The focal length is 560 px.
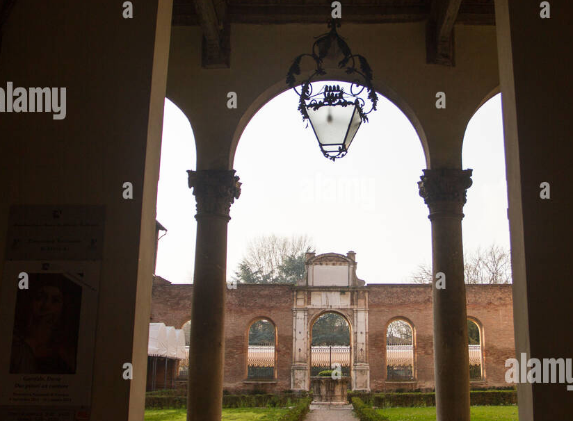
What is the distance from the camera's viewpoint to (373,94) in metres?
4.59

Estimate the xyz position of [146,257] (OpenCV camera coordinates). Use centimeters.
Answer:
(-77, 26, 319)

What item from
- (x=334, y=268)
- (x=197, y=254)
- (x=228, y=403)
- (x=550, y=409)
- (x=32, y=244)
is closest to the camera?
(x=550, y=409)

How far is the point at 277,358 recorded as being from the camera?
975 inches

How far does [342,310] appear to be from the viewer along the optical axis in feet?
83.3

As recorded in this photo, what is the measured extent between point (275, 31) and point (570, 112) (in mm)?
5660

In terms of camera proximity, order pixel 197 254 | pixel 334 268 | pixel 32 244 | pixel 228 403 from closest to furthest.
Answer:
pixel 32 244
pixel 197 254
pixel 228 403
pixel 334 268

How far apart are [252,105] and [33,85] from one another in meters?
4.57

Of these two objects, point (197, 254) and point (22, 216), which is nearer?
point (22, 216)

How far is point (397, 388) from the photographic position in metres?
23.8

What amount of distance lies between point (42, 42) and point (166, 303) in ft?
75.7

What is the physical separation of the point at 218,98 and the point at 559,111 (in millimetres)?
5465

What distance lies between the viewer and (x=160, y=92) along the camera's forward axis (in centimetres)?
348

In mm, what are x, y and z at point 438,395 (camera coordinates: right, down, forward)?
(1957, 2388, 7010)

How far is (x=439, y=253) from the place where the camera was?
7.33 meters

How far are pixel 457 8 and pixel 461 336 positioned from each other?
165 inches

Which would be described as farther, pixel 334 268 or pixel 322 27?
pixel 334 268

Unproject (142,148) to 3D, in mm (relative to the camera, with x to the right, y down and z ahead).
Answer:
(-793, -345, 3220)

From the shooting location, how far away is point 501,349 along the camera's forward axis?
24099 mm

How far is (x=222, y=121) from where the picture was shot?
779 cm

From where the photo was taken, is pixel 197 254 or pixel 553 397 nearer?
pixel 553 397

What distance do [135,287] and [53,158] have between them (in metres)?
0.91

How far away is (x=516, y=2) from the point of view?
329 centimetres
